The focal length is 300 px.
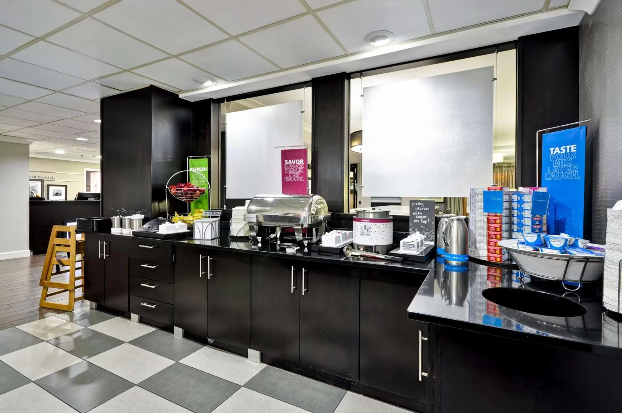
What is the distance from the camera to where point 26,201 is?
6.64 metres

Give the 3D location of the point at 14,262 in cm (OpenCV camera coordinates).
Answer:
(-589, 112, 594)

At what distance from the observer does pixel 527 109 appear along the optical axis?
222 cm

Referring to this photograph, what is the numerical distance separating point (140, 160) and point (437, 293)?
11.5 ft

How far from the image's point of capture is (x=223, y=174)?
366 cm

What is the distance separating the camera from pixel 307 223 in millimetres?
2377

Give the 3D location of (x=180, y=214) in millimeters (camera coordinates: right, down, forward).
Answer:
(-1641, 103, 3750)

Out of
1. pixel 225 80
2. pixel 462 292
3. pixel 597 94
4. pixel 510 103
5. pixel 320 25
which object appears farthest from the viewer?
pixel 225 80

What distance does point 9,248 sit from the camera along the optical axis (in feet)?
20.8

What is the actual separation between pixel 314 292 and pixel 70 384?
1.81m

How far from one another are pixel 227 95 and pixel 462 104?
100 inches

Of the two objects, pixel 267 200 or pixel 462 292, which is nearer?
pixel 462 292

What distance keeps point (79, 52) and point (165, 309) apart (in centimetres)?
246

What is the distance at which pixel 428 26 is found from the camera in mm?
2180

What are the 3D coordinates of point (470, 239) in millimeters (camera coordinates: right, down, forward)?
(936, 194, 1751)

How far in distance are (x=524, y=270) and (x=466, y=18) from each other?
1.78 metres

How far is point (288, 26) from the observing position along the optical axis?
2.23m

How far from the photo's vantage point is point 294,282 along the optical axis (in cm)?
217

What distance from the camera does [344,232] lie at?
240cm

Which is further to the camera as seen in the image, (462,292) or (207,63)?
(207,63)

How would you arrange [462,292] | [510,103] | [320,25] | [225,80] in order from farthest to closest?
[225,80] > [510,103] > [320,25] > [462,292]

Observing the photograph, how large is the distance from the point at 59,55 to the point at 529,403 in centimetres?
397

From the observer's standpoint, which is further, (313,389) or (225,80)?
(225,80)
